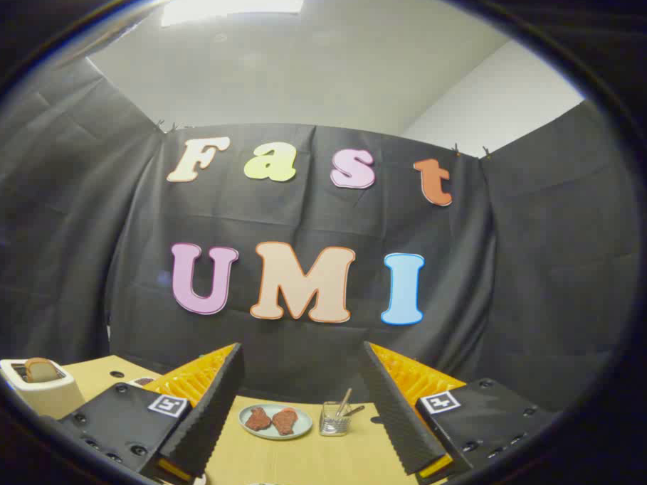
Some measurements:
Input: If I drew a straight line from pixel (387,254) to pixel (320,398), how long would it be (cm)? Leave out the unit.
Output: 67.1
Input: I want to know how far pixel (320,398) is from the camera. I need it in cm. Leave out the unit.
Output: 68.0
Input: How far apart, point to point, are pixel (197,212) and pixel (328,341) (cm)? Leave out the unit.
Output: 76.5
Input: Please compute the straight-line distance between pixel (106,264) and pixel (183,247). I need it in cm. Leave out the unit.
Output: 42.8
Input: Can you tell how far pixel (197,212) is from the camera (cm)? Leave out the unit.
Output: 84.6
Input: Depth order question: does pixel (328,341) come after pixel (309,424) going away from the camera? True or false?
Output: true
